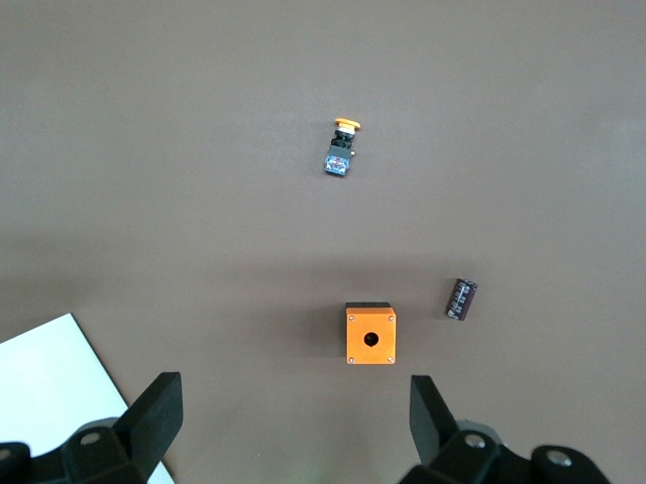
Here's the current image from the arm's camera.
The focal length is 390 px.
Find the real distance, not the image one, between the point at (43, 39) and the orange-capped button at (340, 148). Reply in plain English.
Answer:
Approximately 475 millimeters.
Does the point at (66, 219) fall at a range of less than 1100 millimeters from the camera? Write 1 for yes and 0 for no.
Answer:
1
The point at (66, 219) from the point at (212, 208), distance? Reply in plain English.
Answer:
It comes to 239 millimeters.
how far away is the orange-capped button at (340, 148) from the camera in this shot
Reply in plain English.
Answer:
That's 572 millimeters.
